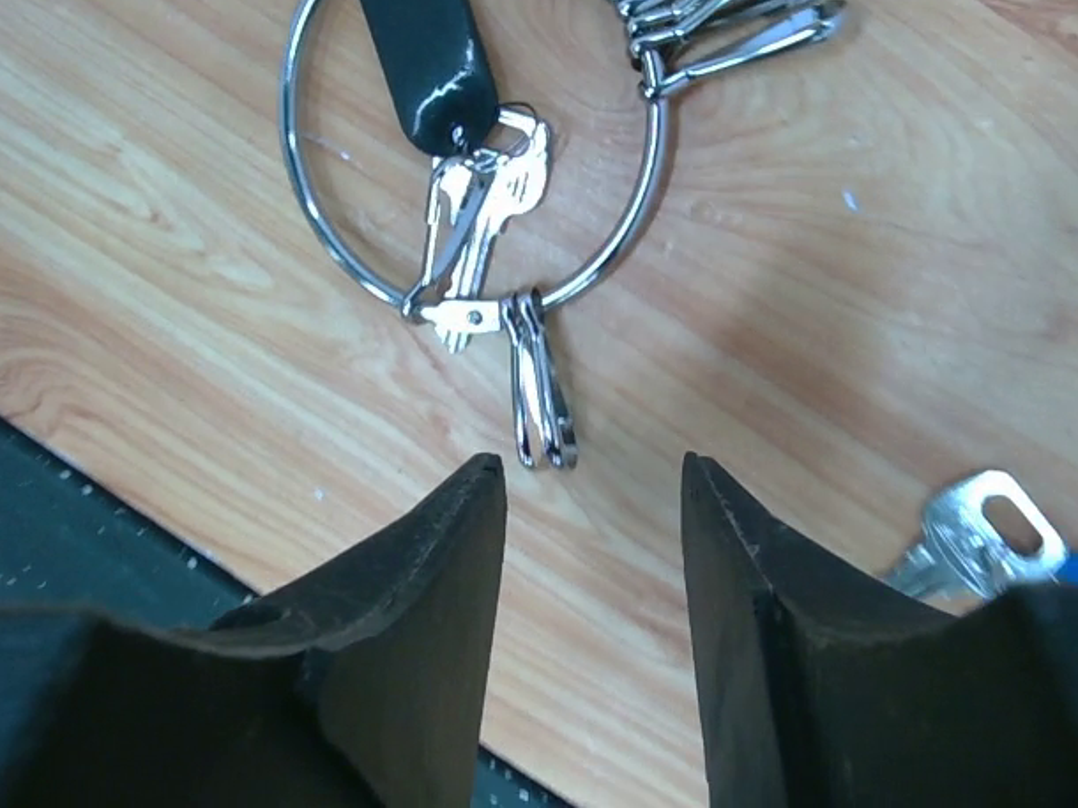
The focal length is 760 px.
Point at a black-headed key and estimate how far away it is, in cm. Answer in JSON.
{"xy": [419, 38], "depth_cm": 15.0}
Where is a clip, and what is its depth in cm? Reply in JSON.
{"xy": [539, 393], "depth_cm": 16.4}
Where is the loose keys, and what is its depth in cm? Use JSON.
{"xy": [976, 541], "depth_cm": 14.9}
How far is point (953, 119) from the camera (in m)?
0.134
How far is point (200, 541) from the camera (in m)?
0.207
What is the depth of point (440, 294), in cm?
16.7
